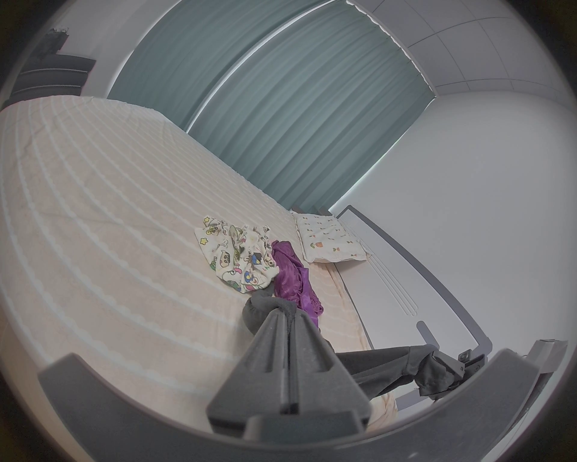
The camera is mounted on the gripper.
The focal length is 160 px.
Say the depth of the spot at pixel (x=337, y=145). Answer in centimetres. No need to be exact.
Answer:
The camera sees the spot at pixel (x=337, y=145) at a depth of 149 centimetres.
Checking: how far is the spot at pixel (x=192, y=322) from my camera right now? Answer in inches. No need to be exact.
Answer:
The camera sees the spot at pixel (x=192, y=322) at a depth of 10 inches.
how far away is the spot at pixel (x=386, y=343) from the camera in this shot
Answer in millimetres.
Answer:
The spot at pixel (x=386, y=343) sits 538 millimetres from the camera.
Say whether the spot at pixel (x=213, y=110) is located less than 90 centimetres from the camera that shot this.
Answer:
Nope
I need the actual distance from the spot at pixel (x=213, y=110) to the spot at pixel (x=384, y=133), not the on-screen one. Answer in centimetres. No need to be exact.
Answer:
The spot at pixel (x=384, y=133) lies at a distance from the spot at pixel (x=213, y=110) of about 185 centimetres.
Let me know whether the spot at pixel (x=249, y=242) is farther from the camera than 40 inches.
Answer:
Nope
